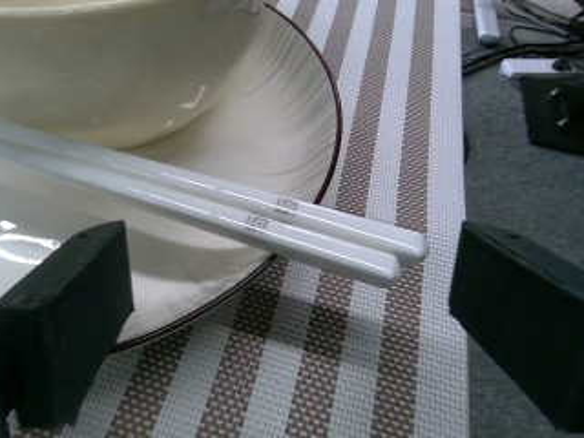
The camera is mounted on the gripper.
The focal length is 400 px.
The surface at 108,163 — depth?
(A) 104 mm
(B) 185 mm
(A) 104 mm
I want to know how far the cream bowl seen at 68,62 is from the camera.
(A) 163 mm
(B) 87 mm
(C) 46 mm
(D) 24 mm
(B) 87 mm
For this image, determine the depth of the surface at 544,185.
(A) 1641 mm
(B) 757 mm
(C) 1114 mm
(C) 1114 mm
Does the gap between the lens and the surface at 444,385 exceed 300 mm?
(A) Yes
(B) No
(B) No
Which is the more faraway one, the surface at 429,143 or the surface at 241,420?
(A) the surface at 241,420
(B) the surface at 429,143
(B) the surface at 429,143
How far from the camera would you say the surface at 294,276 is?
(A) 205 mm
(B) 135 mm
(B) 135 mm
